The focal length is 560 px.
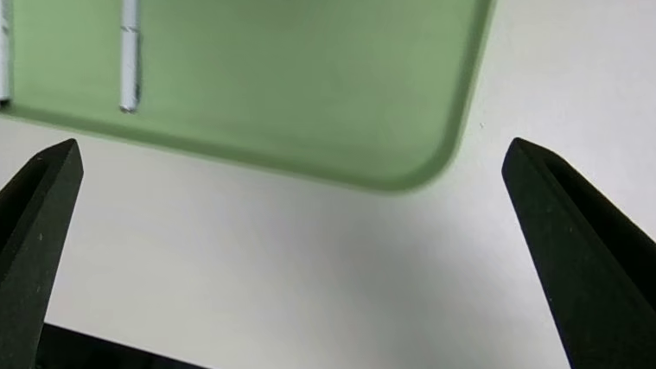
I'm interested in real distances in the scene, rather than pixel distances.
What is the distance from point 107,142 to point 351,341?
0.189 m

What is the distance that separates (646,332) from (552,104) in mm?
236

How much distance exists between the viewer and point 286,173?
31.7cm

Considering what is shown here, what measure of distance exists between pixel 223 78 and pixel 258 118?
1.18 inches

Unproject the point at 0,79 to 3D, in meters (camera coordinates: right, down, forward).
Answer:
(-0.195, -0.063, 0.311)

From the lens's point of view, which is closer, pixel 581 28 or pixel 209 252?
pixel 581 28

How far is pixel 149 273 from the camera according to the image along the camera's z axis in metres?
0.342

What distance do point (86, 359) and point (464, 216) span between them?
308mm

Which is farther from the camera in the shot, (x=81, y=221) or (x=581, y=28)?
(x=81, y=221)

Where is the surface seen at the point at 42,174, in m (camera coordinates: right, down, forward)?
(-0.057, -0.002, 0.105)

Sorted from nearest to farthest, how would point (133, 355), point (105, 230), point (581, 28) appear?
point (581, 28) < point (105, 230) < point (133, 355)

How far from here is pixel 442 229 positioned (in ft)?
1.057

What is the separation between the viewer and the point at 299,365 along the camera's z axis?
0.350 meters

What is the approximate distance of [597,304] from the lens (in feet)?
0.327

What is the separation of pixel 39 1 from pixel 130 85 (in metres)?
0.076

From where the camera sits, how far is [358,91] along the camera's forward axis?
0.306m

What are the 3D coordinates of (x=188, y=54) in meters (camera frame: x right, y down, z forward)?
(-0.078, -0.072, 0.306)

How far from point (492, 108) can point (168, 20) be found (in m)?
0.179

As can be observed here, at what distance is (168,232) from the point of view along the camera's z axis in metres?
0.334

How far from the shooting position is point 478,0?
0.966 feet

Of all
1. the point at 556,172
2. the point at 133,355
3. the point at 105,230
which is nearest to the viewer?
the point at 556,172

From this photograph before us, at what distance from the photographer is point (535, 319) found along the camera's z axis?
329 mm

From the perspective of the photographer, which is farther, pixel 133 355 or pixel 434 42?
pixel 133 355
